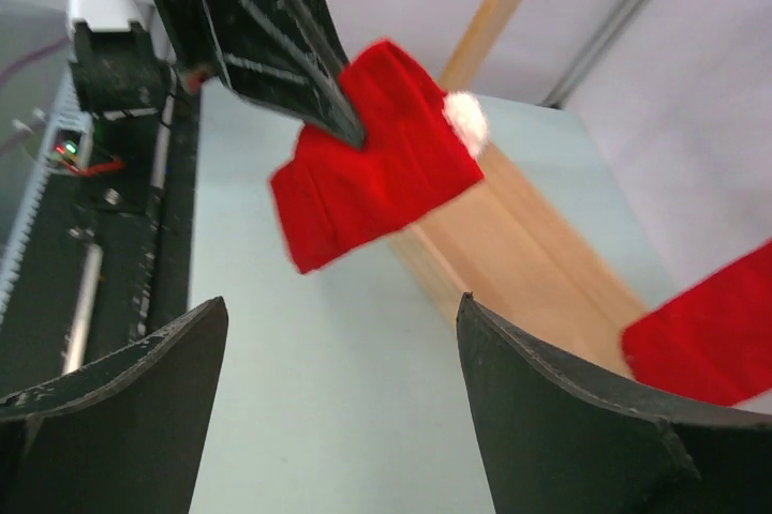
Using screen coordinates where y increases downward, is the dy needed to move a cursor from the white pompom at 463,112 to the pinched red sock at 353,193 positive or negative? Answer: positive
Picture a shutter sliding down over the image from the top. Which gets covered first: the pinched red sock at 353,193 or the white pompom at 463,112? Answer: the white pompom
